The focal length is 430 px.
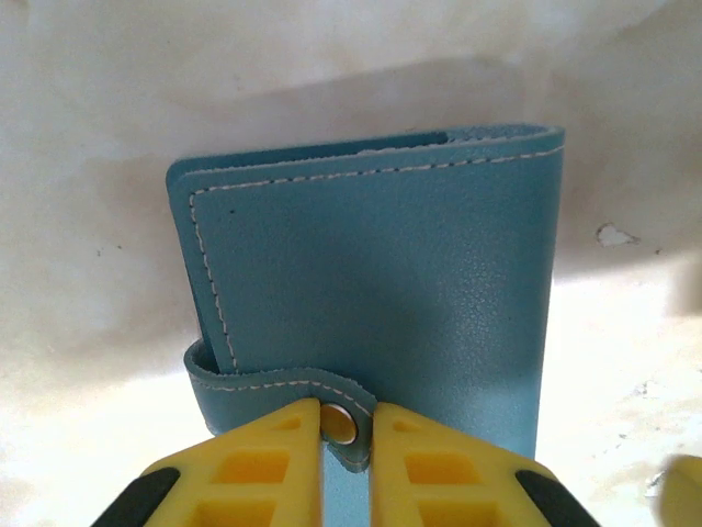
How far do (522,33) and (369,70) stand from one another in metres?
0.031

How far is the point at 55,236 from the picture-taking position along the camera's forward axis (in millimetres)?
91

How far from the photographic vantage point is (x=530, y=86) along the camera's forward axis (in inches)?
3.49

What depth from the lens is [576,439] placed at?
130 millimetres

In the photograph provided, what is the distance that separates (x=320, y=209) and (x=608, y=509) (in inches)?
5.84

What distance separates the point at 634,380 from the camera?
0.403 ft

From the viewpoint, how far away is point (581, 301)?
0.111 m

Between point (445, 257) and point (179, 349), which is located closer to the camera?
point (445, 257)

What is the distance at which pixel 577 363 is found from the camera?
4.66 inches

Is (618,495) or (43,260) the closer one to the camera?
(43,260)

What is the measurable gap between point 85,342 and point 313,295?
6.0 centimetres

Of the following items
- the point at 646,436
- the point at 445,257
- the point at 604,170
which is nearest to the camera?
the point at 445,257

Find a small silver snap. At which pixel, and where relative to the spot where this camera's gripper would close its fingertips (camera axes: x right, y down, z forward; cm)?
(339, 424), offset (-0.2, -0.3, -0.8)

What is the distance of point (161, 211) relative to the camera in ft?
0.300

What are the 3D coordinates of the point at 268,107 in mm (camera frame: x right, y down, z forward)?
(-15, -32, 85)

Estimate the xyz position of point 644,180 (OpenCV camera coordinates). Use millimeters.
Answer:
(70, -20, 99)

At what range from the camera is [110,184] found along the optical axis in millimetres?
88

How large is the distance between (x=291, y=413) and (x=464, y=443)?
33 millimetres
